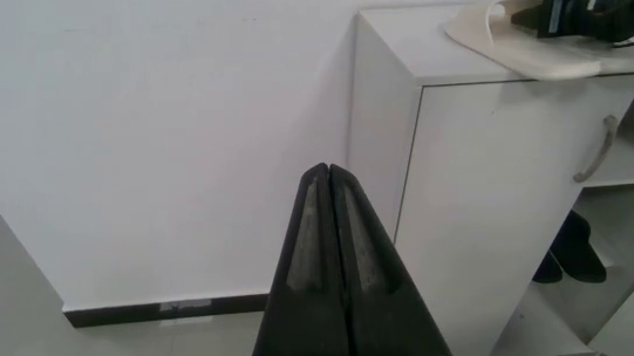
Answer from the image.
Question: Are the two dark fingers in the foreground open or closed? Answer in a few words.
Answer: Closed, fingers together

Question: Depth order question: does point (x=331, y=102) come after point (x=12, y=346) going away from the camera? True or false?
Answer: False

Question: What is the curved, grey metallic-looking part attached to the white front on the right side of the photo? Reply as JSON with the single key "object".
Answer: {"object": "handle"}

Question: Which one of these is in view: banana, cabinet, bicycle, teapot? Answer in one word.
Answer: Cabinet

Question: Give me the depth of the cabinet at pixel (x=475, y=200).
Answer: Roughly 34.7 cm.

Question: Tell me how far into the scene point (x=190, y=306) sits, measured from the camera.
Answer: Depth: 66.7 cm.

Question: distance camera point (x=283, y=179)
Answer: Looks like 52.8 cm.

